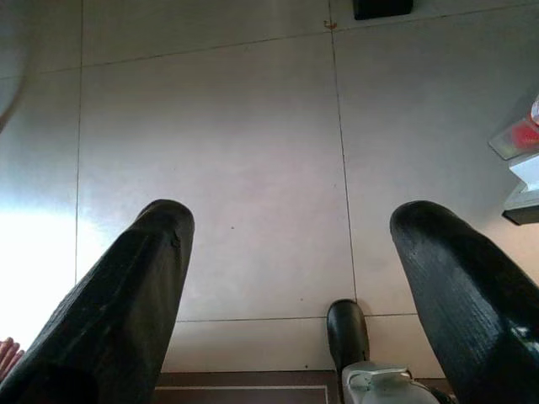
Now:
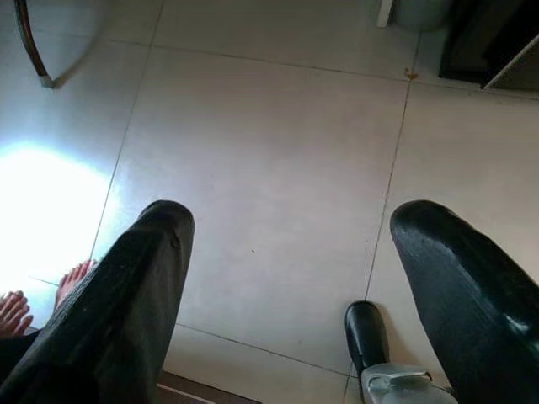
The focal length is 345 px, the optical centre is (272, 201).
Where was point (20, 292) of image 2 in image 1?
[10, 338]
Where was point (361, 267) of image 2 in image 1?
[338, 211]
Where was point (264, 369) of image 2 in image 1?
[276, 338]
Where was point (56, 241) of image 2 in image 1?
[36, 280]
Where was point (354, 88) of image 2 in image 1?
[284, 52]
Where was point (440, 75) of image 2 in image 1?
[355, 17]
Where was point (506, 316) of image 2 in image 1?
on the gripper
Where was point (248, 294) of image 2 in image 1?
[239, 271]
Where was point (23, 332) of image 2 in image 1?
hidden
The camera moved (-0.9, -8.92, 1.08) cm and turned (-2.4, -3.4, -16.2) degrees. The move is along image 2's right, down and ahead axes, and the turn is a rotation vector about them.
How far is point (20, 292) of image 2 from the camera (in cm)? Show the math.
Same point in image 1: (10, 338)
Lens distortion: small
With the camera's turn undone = (10, 338) rotated by (2.4, 3.4, 16.2) degrees = (19, 245)
Shift in y = 245 - 292 = -47 px
Pixels from centre = 245 - 201 = 44 px
Depth = (focal length * move down - pixels from centre * move ahead) / shift = (345 * (-8.92) - 44 * 1.08) / (-47) = (-3077.4 - 47.52) / (-47) = -3124.92 / (-47) = 66.5 cm
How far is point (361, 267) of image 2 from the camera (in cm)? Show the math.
Same point in image 1: (338, 211)
Lens distortion: small
With the camera's turn undone = (338, 211) rotated by (2.4, 3.4, 16.2) degrees = (356, 218)
Shift in y = 218 - 267 = -49 px
Pixels from centre = 218 - 201 = 17 px
Depth = (focal length * move down - pixels from centre * move ahead) / shift = (345 * (-8.92) - 17 * 1.08) / (-49) = (-3077.4 - 18.36) / (-49) = -3095.76 / (-49) = 63.2 cm
